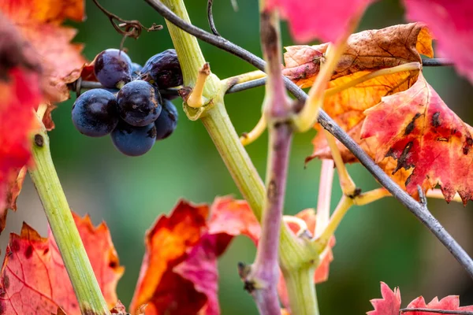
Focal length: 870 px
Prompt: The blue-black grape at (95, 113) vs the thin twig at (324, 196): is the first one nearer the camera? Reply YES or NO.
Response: YES

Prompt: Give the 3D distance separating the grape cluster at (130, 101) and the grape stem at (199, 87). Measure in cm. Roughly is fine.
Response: roughly 3 cm

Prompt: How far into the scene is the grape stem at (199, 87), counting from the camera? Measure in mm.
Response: 242 mm.

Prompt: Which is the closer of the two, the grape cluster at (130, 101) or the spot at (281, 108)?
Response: The spot at (281, 108) is closer.

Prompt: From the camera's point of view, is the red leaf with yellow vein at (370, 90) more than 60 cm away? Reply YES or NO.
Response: NO

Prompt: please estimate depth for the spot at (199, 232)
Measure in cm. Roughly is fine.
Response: Roughly 35 cm.

